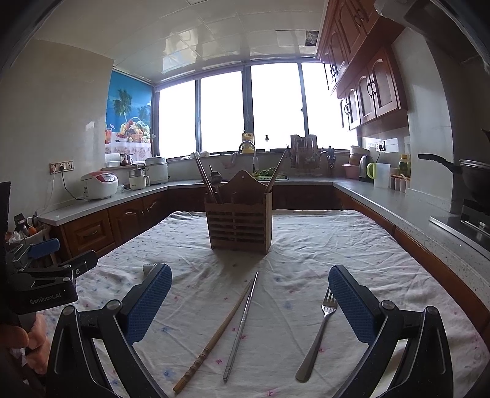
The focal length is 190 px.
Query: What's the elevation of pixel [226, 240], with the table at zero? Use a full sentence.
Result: Pixel [226, 240] is 2.5 cm above the table.
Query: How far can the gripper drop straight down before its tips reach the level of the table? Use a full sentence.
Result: The fingertips are 13.4 cm off the table.
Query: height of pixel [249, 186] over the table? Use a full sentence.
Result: Measured up from the table, pixel [249, 186] is at 14.2 cm.
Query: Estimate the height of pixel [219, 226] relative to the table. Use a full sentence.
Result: Relative to the table, the height of pixel [219, 226] is 5.7 cm.
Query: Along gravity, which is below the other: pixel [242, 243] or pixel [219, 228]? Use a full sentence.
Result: The one that's lower is pixel [242, 243].
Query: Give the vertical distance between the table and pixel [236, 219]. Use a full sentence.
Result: Pixel [236, 219] is 7.8 cm above the table.
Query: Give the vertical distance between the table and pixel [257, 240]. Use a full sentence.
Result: Relative to the table, the height of pixel [257, 240] is 3.1 cm.
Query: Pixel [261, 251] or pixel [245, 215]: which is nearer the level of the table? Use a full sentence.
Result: The one that's lower is pixel [261, 251].
